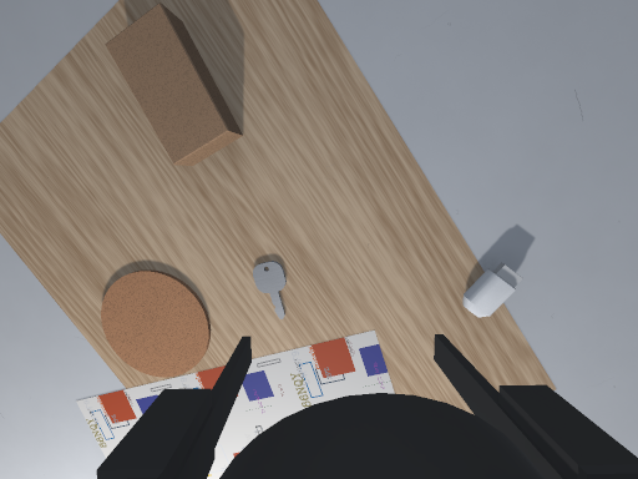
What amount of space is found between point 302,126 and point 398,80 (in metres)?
0.071

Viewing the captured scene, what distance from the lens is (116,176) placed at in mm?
242

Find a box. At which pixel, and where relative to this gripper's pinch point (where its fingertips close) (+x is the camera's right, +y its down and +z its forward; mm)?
(173, 86), offset (-104, -146, 58)

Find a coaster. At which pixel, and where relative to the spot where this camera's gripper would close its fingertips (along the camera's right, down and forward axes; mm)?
[156, 323], offset (-150, 24, 124)

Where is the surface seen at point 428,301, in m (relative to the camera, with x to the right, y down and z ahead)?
(0.083, 0.047, 0.232)

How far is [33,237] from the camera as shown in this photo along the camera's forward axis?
0.865ft

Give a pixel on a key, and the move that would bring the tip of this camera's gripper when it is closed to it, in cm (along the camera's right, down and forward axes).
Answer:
[271,282], offset (-4.9, -1.4, 10.4)

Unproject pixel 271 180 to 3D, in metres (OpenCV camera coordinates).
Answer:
(-0.036, -0.044, 0.228)

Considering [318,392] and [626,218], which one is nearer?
[626,218]

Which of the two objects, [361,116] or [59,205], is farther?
[59,205]

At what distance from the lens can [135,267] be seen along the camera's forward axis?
0.257 metres

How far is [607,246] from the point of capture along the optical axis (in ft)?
0.686

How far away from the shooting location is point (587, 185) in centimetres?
20.3

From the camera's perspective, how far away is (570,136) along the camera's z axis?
0.649ft

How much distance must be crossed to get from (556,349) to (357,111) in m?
0.228

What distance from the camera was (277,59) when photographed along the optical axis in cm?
20.9

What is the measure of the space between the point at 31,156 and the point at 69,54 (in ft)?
0.286

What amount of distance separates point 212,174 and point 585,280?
280mm

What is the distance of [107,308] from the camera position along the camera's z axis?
265 mm

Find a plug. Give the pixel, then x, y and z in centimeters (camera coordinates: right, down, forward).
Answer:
(491,291), at (11.9, 3.6, 21.0)
